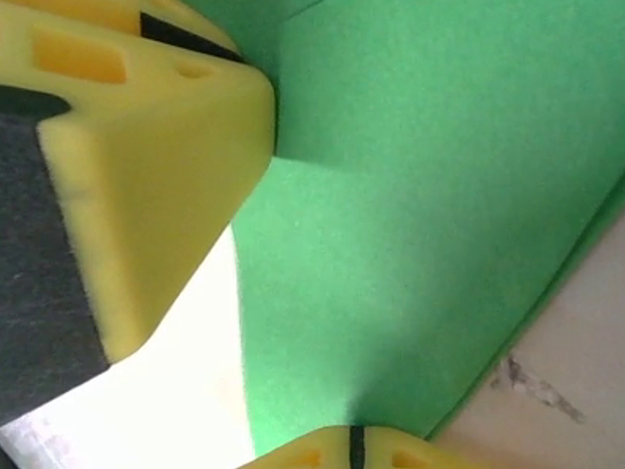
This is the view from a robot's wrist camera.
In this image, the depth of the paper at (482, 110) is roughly 66 millimetres.
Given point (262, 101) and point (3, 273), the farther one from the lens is point (262, 101).
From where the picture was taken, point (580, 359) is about 68 millimetres away.
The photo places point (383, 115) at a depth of 77 millimetres.
